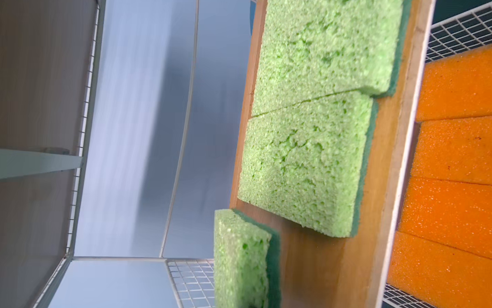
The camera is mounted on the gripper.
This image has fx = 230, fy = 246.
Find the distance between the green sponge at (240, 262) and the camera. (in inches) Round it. 3 in, roughly.
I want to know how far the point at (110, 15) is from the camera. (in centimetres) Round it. Somewhere near 36 cm.
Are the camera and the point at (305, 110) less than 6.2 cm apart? no
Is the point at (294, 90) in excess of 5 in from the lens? yes
